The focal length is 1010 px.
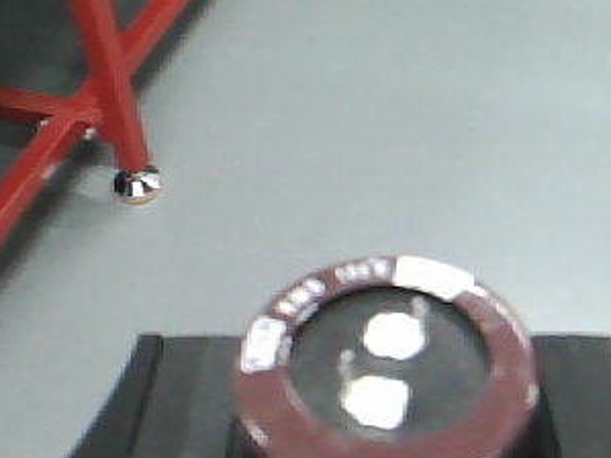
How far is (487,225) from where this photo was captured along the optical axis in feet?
5.033

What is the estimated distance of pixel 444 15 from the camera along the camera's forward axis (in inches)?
75.77

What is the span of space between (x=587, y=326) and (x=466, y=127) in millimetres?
439

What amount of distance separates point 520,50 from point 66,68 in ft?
2.714

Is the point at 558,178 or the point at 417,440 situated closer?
the point at 417,440

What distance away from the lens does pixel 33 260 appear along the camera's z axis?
156.5 cm

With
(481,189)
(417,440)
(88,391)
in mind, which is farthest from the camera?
(481,189)

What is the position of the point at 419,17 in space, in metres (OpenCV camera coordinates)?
(0.219, -0.406, 1.926)

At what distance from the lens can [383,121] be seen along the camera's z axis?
1720mm

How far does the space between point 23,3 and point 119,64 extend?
0.765 meters

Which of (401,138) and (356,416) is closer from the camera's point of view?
(356,416)

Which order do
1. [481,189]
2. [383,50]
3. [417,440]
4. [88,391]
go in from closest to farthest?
[417,440]
[88,391]
[481,189]
[383,50]

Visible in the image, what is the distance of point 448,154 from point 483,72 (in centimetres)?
22.7

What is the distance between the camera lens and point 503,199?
157.1 centimetres

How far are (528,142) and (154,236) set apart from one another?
61.7 centimetres

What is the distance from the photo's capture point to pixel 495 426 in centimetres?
10.3

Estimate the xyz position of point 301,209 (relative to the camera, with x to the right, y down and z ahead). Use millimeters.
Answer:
(-6, -30, 1591)

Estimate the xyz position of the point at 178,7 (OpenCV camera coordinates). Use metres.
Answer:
(-0.223, -0.391, 1.794)

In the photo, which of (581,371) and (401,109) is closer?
(581,371)

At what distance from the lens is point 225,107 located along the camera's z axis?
178.2cm

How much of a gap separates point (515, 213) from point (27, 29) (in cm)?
101.9

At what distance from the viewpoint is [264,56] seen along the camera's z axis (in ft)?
6.162

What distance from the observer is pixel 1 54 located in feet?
6.347
